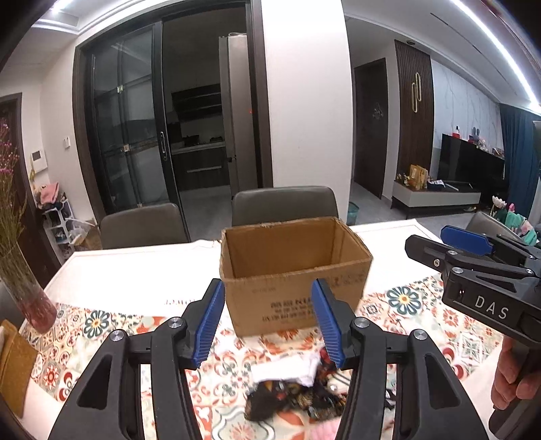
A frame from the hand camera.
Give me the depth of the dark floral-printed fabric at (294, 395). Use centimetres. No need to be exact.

21 cm.

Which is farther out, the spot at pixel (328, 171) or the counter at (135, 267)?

The spot at pixel (328, 171).

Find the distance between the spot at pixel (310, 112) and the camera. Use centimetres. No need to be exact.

118 cm.

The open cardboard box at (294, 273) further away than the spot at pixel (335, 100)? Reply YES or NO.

NO.

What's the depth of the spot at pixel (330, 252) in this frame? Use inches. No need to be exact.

17 in.

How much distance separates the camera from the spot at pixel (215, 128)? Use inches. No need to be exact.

122 in.

